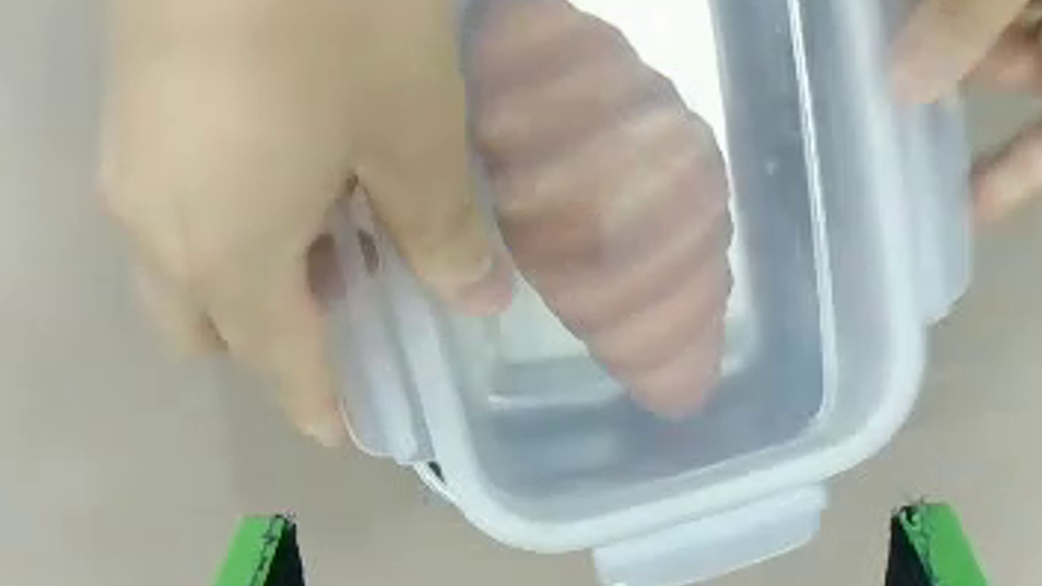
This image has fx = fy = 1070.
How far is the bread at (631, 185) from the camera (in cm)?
28.2
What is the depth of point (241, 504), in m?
0.371
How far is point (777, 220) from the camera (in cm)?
28.8
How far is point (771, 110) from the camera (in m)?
0.279
